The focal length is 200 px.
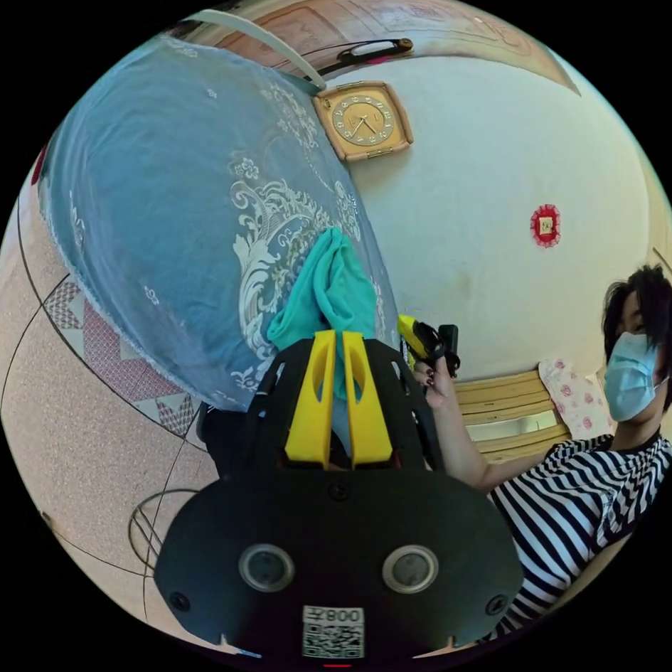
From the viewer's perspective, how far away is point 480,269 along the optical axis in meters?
1.207

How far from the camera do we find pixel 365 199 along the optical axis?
1072 mm

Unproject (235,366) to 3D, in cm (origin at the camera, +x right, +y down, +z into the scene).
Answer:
(-14.5, 4.4, 26.5)

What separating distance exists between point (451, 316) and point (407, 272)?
0.607 metres

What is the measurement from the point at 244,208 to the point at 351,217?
26.87 inches

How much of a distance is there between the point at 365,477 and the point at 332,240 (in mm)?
524

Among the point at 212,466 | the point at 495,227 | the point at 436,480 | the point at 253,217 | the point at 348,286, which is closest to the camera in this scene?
the point at 436,480

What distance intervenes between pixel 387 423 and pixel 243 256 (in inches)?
11.00

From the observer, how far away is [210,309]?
0.215m

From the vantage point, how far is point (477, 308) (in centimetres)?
144.7

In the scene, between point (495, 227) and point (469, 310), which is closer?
point (495, 227)

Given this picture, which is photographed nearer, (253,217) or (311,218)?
(253,217)

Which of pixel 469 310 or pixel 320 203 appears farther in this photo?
pixel 469 310

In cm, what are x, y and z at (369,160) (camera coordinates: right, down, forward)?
(19.0, -102.6, 88.7)

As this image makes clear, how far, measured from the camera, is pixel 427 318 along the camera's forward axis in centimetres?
165.1

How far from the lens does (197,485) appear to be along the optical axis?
1.957ft

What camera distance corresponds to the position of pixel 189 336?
0.223m

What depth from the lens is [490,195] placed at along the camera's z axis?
82.2cm

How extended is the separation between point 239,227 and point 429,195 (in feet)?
4.019

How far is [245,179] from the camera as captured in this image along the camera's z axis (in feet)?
0.842

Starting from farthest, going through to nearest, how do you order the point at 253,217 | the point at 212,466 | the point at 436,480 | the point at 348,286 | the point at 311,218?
the point at 212,466 > the point at 348,286 > the point at 311,218 > the point at 253,217 > the point at 436,480

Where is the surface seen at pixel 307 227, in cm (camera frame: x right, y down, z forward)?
(-6.9, -25.8, 43.4)

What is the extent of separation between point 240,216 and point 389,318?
1.101 m
